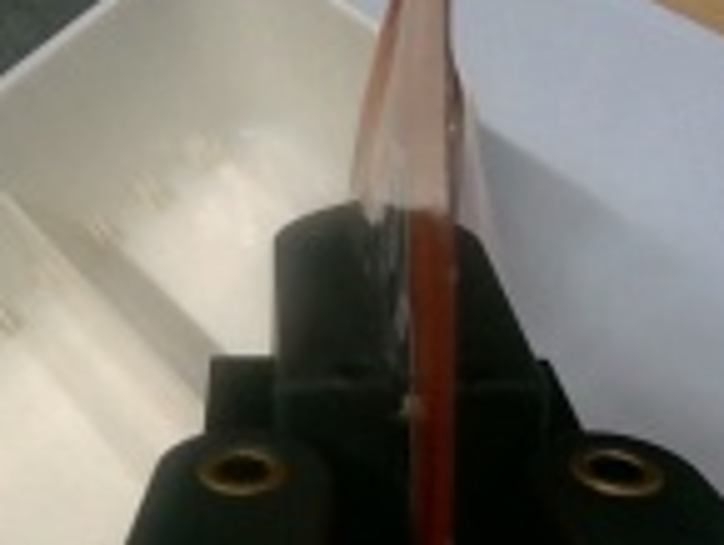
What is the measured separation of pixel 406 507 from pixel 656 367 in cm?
29.5

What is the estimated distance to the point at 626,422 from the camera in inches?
13.96

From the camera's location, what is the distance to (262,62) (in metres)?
0.407

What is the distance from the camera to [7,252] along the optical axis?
382mm

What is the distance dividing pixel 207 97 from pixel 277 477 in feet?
1.155

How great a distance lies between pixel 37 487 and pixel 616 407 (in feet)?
0.641

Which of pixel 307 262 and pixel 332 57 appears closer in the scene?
pixel 307 262

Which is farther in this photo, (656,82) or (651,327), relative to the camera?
(656,82)

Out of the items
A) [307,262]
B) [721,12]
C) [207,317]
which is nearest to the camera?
[307,262]

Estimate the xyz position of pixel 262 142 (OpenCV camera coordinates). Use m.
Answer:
(-0.040, -0.051, 0.427)

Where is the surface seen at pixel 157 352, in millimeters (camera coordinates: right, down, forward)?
(-74, 28, 385)

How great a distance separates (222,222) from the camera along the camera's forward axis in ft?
1.360

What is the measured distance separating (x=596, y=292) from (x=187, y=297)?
145 millimetres

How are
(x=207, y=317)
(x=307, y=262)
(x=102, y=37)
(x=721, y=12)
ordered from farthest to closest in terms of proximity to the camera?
1. (x=721, y=12)
2. (x=207, y=317)
3. (x=102, y=37)
4. (x=307, y=262)

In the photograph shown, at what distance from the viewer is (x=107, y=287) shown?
1.319 feet

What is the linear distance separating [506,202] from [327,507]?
34.2cm

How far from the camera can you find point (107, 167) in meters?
0.392

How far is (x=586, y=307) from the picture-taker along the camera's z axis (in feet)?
1.240

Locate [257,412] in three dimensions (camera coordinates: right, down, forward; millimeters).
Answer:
(-9, 12, 91)

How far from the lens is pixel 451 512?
0.080m

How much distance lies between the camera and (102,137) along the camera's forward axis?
0.383 meters

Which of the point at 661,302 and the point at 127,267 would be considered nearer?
the point at 661,302
